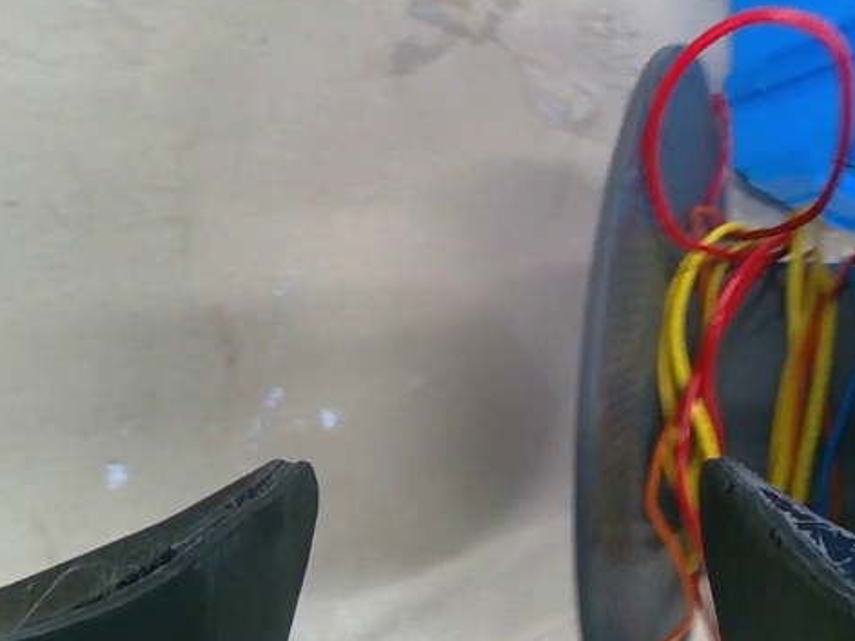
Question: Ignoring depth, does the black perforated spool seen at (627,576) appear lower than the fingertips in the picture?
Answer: yes

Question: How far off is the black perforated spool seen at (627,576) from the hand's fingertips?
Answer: 1.8 in

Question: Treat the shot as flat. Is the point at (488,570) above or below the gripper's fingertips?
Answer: below

